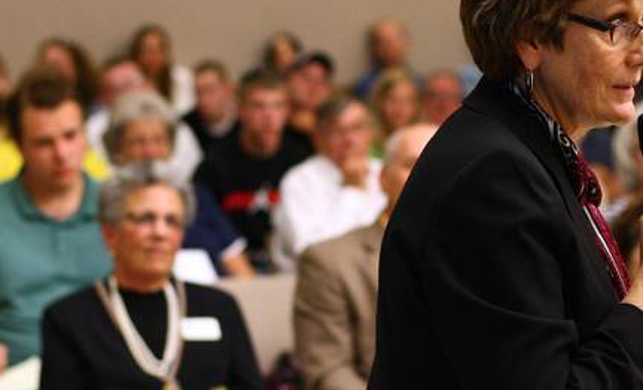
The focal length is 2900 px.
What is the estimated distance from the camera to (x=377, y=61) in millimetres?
19688

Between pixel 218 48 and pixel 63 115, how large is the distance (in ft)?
35.3

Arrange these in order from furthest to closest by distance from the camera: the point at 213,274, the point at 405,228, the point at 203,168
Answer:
1. the point at 203,168
2. the point at 213,274
3. the point at 405,228

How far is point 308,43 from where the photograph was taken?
19.6m

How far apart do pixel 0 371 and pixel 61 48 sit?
905 centimetres

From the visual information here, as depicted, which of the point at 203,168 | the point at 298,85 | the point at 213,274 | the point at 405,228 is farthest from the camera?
the point at 298,85

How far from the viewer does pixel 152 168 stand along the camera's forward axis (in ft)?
25.3

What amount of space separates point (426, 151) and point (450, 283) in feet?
0.83

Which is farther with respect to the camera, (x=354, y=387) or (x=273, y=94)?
(x=273, y=94)

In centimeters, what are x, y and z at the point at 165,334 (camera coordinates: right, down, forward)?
(-37, 33, 687)

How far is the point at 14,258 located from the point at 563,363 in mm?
5345

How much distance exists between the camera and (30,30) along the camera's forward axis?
716 inches

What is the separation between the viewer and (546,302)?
2849mm

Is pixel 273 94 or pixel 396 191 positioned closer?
pixel 396 191

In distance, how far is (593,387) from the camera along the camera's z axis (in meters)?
2.82

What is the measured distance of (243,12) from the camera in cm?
1919

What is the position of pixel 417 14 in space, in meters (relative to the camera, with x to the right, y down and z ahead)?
(0.66, -1.25, 19.99)

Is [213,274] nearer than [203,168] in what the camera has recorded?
Yes

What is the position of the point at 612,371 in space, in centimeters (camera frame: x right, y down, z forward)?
(29, 17, 286)

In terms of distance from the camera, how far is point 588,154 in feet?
49.6

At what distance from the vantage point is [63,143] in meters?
8.28

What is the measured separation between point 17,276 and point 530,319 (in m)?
5.35

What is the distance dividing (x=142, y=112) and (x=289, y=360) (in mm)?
2619
